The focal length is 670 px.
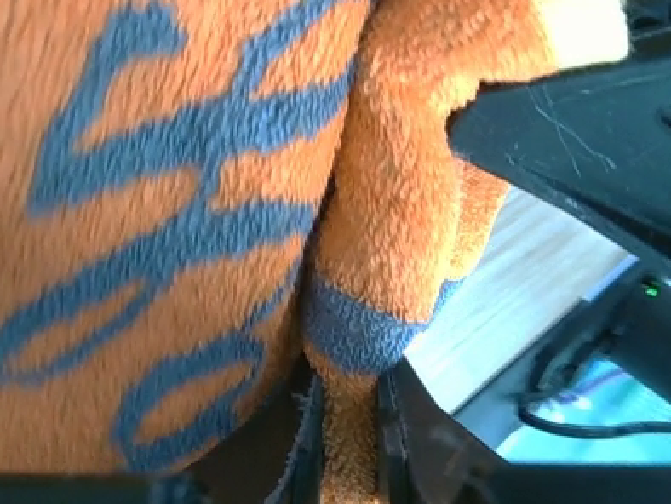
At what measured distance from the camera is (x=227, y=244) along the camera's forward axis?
0.100 metres

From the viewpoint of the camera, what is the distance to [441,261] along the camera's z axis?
0.378ft

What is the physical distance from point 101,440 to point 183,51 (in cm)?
6.3

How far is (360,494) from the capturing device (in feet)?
0.430

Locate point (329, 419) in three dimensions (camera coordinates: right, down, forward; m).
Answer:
(-0.001, 0.032, 0.126)

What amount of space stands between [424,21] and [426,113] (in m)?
0.014

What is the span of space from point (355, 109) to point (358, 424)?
0.059 metres

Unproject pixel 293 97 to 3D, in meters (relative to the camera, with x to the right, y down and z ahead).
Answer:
(-0.006, -0.021, 0.093)

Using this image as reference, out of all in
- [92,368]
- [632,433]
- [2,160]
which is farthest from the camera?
[632,433]

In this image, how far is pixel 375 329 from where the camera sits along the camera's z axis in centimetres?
11.6

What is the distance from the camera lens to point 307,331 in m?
0.122

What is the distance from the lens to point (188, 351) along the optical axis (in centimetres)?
10.8

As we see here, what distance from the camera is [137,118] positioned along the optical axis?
0.082 meters

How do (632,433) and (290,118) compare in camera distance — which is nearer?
(290,118)

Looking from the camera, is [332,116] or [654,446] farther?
[654,446]

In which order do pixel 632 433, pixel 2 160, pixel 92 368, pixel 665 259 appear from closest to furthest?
pixel 2 160
pixel 92 368
pixel 665 259
pixel 632 433

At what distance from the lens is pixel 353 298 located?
114 millimetres

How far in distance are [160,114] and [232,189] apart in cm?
1.6

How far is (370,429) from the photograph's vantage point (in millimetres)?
126

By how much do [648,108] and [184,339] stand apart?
82 millimetres

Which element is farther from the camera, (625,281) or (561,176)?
(625,281)

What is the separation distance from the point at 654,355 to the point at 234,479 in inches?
14.92

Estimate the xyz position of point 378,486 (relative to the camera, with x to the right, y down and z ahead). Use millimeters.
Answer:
(8, 43, 120)
